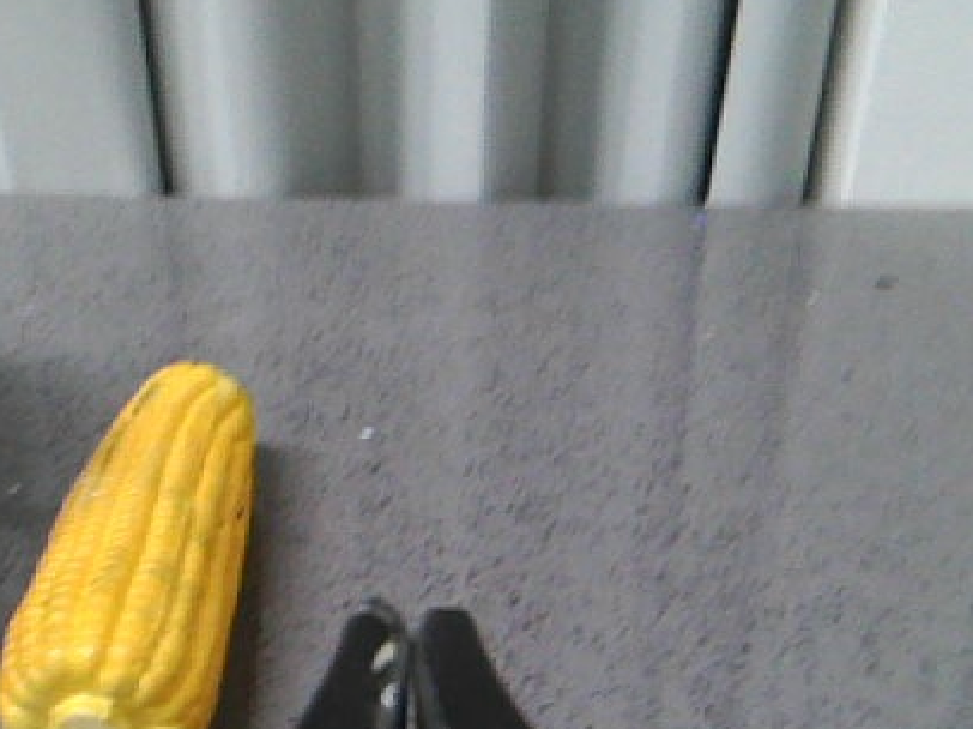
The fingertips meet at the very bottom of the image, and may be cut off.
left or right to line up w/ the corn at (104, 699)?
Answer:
Left.
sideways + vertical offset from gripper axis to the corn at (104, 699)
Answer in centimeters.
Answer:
Left by 6.5 centimeters and down by 8.4 centimeters.
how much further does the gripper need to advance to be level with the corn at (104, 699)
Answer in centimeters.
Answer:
11.7 centimeters.
